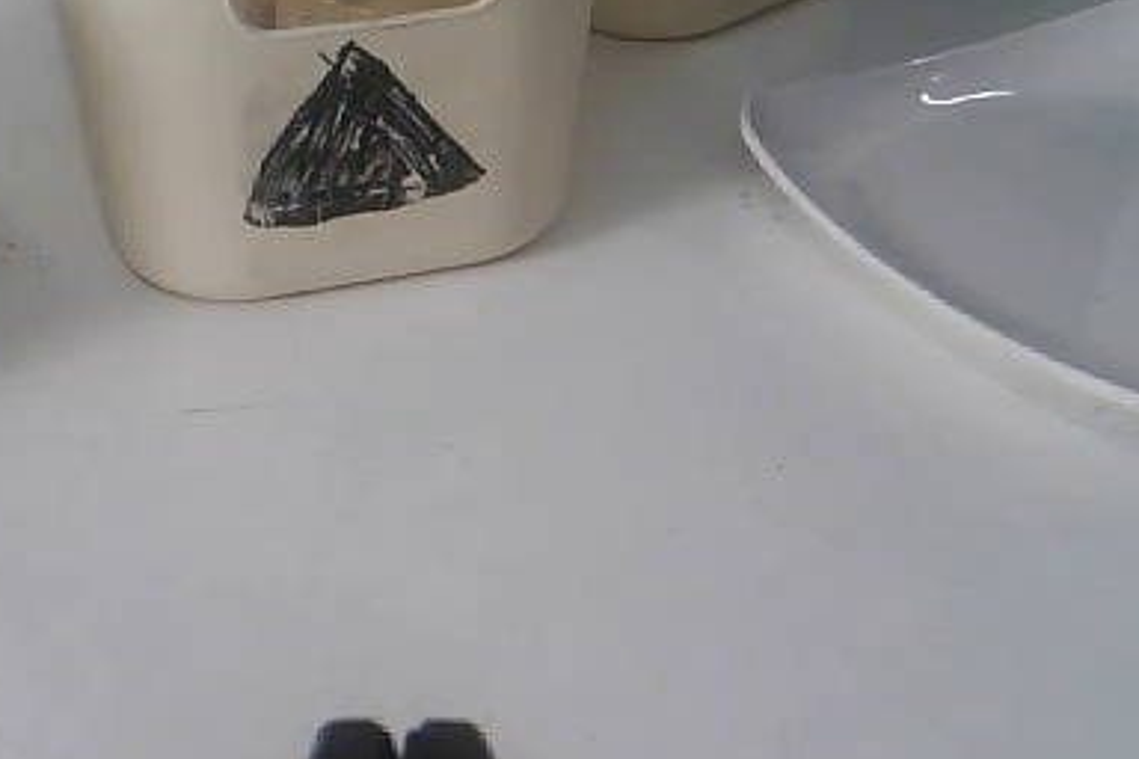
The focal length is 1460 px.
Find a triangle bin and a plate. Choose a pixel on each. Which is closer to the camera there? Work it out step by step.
Triangle bin: at (327, 123), depth ≈ 42.9 cm
Plate: at (1095, 209), depth ≈ 50.2 cm
Depths: 42.9 < 50.2
Answer: triangle bin
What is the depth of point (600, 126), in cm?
57.8
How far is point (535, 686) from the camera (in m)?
0.330
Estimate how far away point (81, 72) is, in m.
0.436
